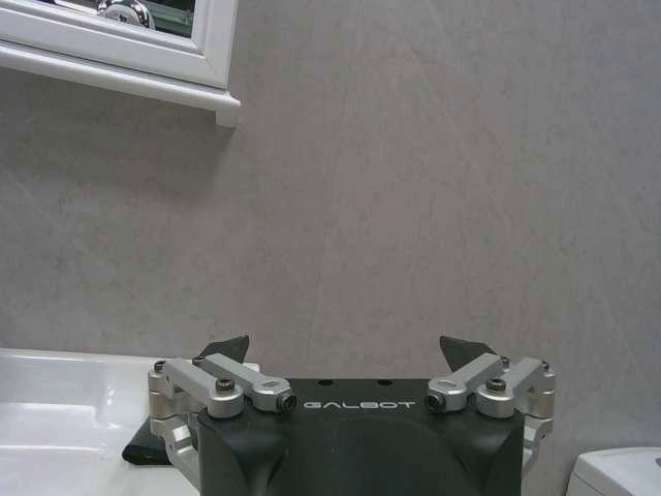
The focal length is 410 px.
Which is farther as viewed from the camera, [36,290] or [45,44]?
[36,290]

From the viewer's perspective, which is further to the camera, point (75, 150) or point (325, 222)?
point (325, 222)

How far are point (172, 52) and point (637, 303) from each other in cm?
100.1

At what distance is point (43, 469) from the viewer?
0.467 meters

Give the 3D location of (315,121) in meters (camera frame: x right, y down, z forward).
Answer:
(-0.012, -0.205, 0.650)

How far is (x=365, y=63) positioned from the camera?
657 millimetres

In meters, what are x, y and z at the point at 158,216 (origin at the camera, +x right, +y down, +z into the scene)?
(-0.246, -0.049, 0.607)

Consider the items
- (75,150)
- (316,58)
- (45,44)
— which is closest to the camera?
(45,44)

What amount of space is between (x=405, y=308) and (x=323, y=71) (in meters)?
0.426

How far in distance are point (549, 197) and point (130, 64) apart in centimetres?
74.5

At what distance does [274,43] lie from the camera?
24.29 inches

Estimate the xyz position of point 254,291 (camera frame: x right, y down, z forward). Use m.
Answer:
(-0.111, 0.069, 0.659)

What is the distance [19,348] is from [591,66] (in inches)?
42.69

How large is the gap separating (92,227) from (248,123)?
276 mm

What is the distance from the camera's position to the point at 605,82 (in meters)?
0.774

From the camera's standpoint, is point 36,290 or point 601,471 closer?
point 36,290

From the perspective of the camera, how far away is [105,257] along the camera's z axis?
595 mm

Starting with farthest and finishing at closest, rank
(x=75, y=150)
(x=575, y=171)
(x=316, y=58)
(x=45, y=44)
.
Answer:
1. (x=575, y=171)
2. (x=316, y=58)
3. (x=75, y=150)
4. (x=45, y=44)

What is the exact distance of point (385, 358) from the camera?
73.5 centimetres

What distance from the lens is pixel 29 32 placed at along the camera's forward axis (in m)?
0.447

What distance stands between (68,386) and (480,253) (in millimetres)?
713

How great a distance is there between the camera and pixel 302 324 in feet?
2.250

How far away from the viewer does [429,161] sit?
27.97 inches
